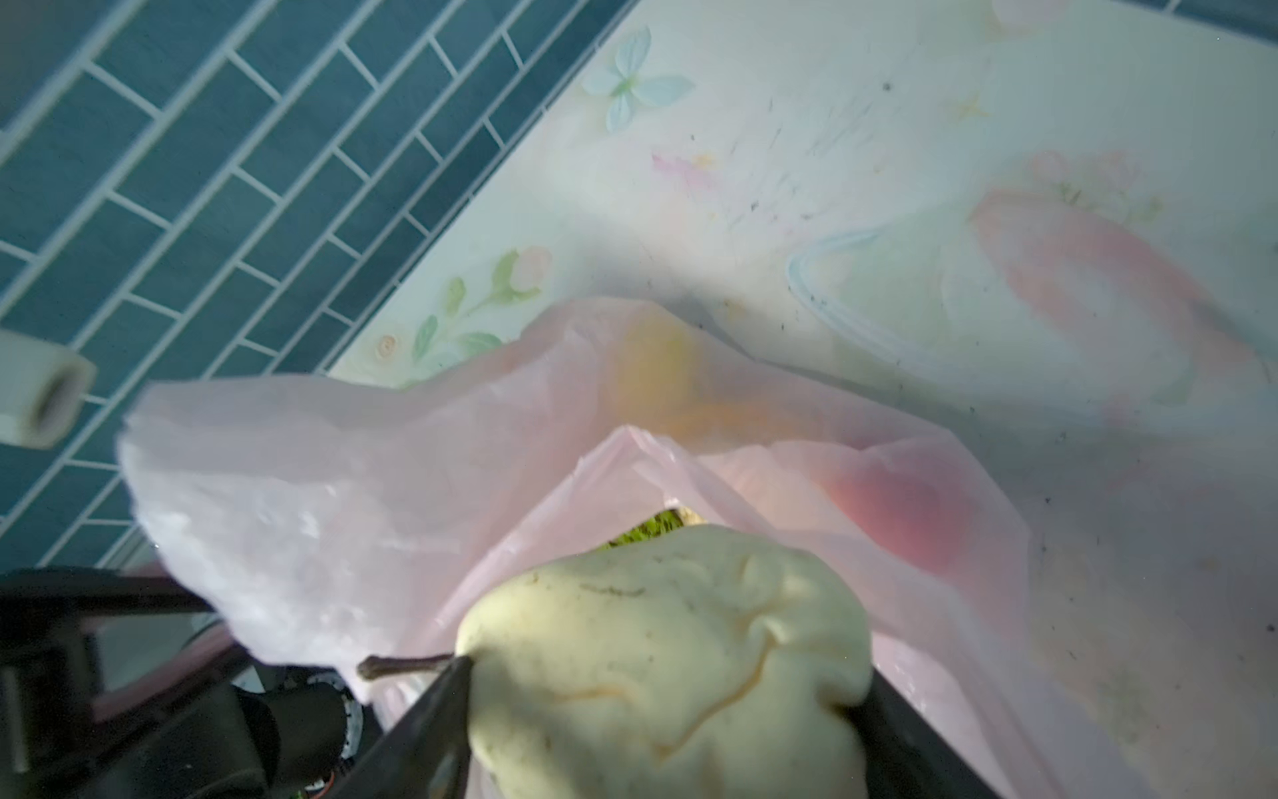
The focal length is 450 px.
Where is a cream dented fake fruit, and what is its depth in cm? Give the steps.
Pixel: (663, 622)
Opposite edges: (472, 661), (870, 661)
Span in pixels = 870 - 472 = 398 px
Physical span ≈ 7.1 cm
Depth = focal length · physical span / span in pixels = 450 · 7.1 / 398 = 8.0 cm
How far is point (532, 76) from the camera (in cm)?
49.1
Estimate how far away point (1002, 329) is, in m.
0.296
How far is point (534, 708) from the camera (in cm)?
7.7
